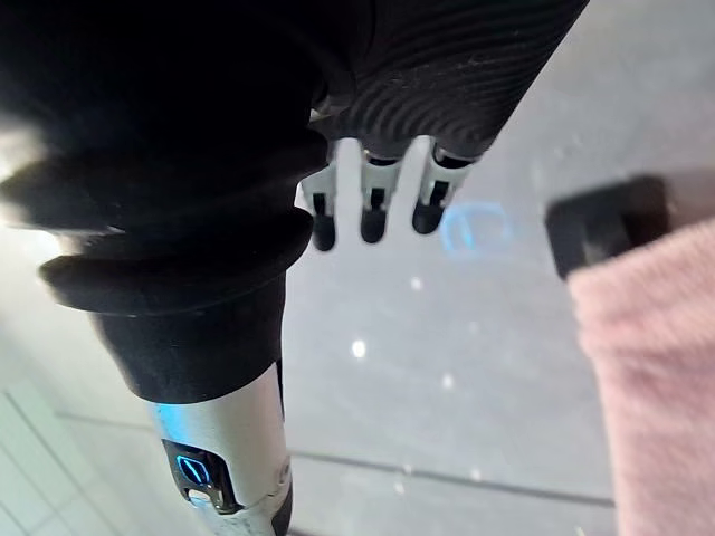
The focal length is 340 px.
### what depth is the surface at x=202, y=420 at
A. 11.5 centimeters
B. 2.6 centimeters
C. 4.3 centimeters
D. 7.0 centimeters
D

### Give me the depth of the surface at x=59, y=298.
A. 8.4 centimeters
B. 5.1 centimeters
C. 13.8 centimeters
B

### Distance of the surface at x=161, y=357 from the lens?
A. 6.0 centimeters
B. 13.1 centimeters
A

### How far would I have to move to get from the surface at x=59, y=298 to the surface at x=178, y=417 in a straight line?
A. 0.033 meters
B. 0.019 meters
A

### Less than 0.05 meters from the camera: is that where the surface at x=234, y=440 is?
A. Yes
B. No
B

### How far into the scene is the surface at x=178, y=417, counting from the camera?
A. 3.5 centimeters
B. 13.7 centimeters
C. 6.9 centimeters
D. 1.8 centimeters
C

